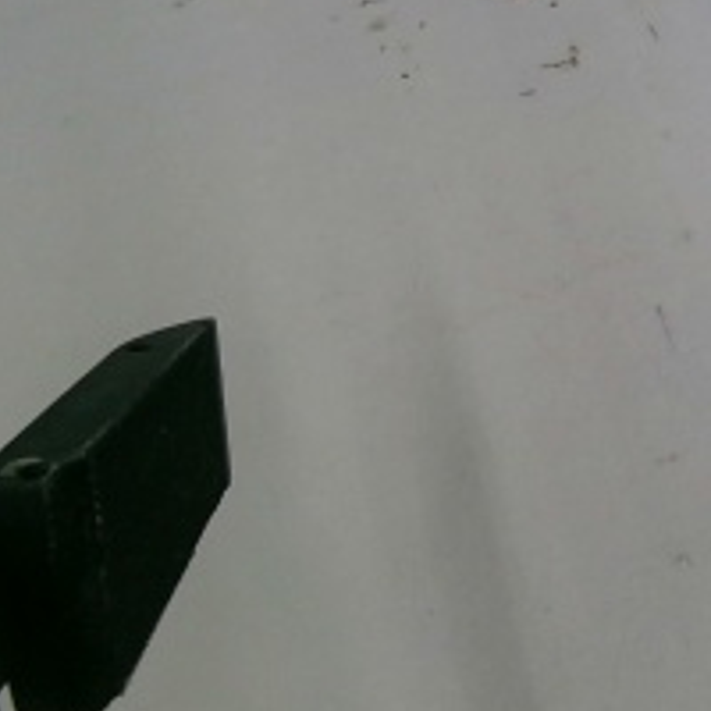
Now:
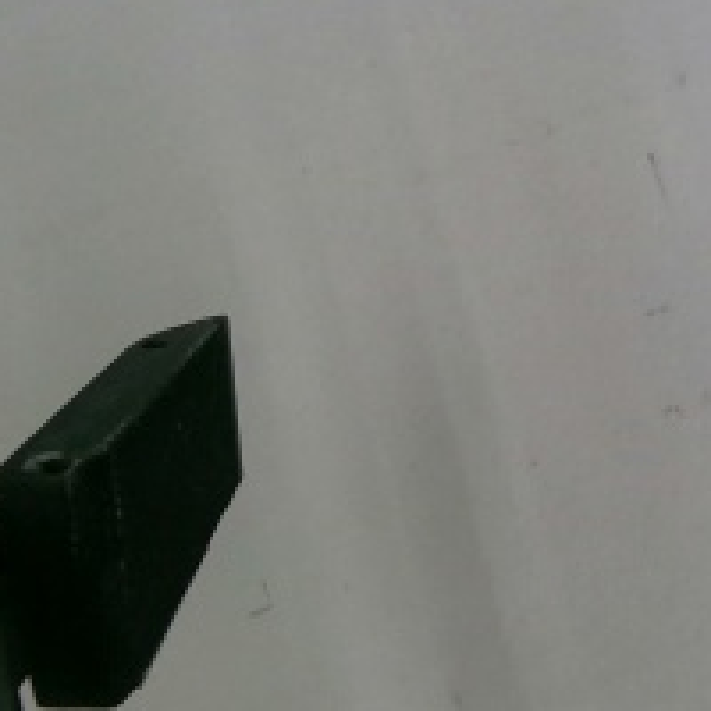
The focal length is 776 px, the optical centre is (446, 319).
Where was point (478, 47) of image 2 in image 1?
[496, 206]
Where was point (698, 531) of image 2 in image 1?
[708, 683]
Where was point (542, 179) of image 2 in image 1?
[555, 331]
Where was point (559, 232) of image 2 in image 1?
[572, 382]
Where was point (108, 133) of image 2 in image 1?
[154, 285]
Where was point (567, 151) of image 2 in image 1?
[579, 303]
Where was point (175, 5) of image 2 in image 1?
[221, 167]
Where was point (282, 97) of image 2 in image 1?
[314, 252]
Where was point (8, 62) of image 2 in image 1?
[69, 219]
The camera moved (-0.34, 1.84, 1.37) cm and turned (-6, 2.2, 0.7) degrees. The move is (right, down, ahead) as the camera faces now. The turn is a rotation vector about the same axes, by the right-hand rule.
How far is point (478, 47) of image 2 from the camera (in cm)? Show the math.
Same point in image 1: (496, 206)
Lens distortion: small
Corrected for the turn = (496, 206) rotated by (6, -2.2, -0.7) degrees = (465, 121)
Shift in y = 121 − 47 = 74 px
Pixels from centre = 121 − 319 = -198 px
Depth = (focal length × move down − pixels from centre × move ahead) / shift = (776 × 1.84 − (-198) × 1.37) / 74 = (1427.84 − (-271.26)) / 74 = 1699.1 / 74 = 23.0 cm
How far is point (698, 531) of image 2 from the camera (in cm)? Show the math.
Same point in image 1: (708, 683)
Lens distortion: small
Corrected for the turn = (708, 683) rotated by (6, -2.2, -0.7) degrees = (669, 582)
Shift in y = 582 − 531 = 51 px
Pixels from centre = 582 − 319 = 263 px
Depth = (focal length × move down − pixels from centre × move ahead) / shift = (776 × 1.84 − 263 × 1.37) / 51 = (1427.84 − 360.31) / 51 = 1067.53 / 51 = 20.9 cm
